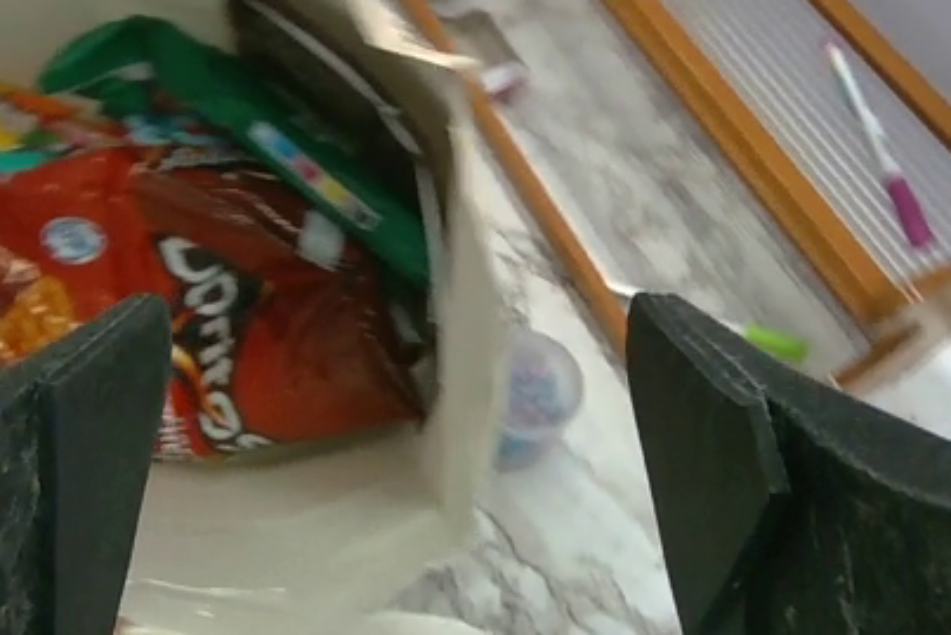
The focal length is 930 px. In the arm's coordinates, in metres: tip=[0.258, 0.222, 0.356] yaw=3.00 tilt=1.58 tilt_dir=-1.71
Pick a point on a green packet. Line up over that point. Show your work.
Green packet: pixel (189, 76)
Where the gripper would land: (309, 595)
Error right in the image ≈ -0.059 m
Error up in the image ≈ 0.180 m
Image right, in the arm's axes = (cos(yaw), sin(yaw)) = (cos(3.00), sin(3.00)) = (-0.990, 0.141)
Image up, in the arm's axes = (-sin(yaw), cos(yaw)) = (-0.141, -0.990)
Move = error right · image right + error up · image up = -0.059 · (-0.990, 0.141) + 0.180 · (-0.141, -0.990) = (0.033, -0.187) m
Goal = tip + move = (0.258, 0.222) + (0.033, -0.187) = (0.291, 0.035) m
Distance to move = √(0.033² + (-0.187)²) = 0.190 m
Lined up before moving (within 0.02 m)? 0.190 ≥ 0.02, so no
